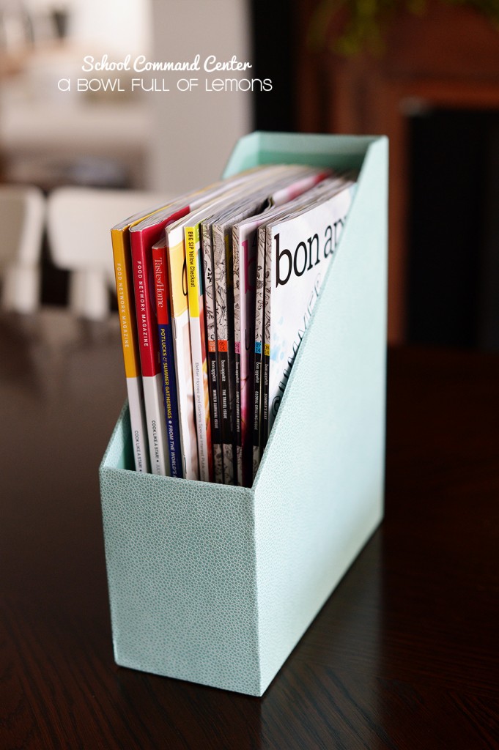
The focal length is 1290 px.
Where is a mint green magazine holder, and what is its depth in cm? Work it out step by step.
Position in the image: (298, 497)
Edge pixels: (181, 677), (383, 137)
Size in the image = √((383 − 181)² + (677 − 137)²) = 577 px
True size ≈ 37.5 cm
Depth = focal length × true size ÷ size in the image = 1290 × 37.5 ÷ 577 = 83.8 cm
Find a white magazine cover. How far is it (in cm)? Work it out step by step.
Position in the image: (294, 286)
Edge pixels: (261, 448), (333, 187)
Size in the image = √((333 − 261)² + (448 − 187)²) = 271 px
True size ≈ 17.4 cm
Depth = focal length × true size ÷ size in the image = 1290 × 17.4 ÷ 271 = 82.8 cm
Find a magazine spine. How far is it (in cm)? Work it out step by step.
Position in the image: (197, 353)
Edge pixels: (190, 227), (207, 479)
Size in the image = √((207 − 190)² + (479 − 227)²) = 253 px
True size ≈ 16.0 cm
Depth = focal length × true size ÷ size in the image = 1290 × 16.0 ÷ 253 = 81.6 cm
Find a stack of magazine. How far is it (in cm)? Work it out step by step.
Position in the image: (221, 313)
Edge pixels: (165, 473), (273, 165)
Size in the image = √((273 − 165)² + (473 − 165)²) = 326 px
True size ≈ 20.8 cm
Depth = focal length × true size ÷ size in the image = 1290 × 20.8 ÷ 326 = 82.3 cm
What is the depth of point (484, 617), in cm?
88.8
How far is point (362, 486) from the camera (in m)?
0.978
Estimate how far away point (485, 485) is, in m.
1.068
